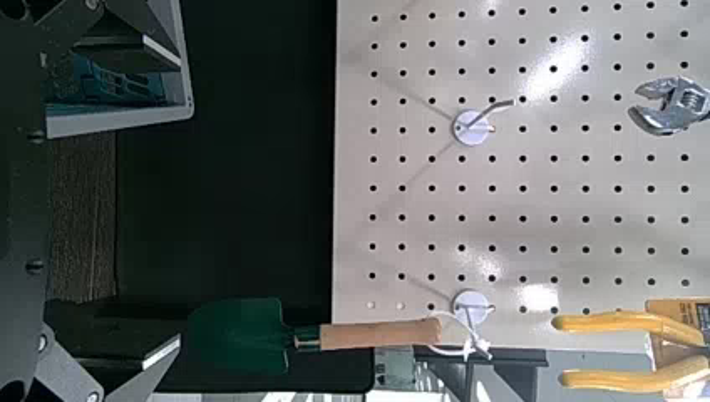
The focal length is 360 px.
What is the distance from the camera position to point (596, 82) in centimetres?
34.2

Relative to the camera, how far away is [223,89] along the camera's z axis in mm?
403

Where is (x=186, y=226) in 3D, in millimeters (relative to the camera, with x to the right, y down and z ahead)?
(-190, 26, 403)

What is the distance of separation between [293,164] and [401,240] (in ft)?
0.462

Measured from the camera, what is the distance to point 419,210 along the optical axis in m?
0.357

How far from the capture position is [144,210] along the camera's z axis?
407 millimetres

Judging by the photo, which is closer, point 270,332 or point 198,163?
point 270,332

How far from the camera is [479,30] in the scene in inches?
13.99

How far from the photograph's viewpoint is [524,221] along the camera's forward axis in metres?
0.346

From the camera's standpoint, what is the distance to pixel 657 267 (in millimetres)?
333

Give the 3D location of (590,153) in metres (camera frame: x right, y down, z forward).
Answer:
(0.221, -0.048, 0.341)

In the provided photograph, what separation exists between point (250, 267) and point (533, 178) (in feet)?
0.997

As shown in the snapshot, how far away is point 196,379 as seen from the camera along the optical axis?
415 mm

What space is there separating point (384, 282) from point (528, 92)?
231 millimetres

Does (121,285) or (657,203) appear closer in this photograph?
(657,203)

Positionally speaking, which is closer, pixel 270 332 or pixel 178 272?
pixel 270 332

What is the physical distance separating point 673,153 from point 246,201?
1.386ft
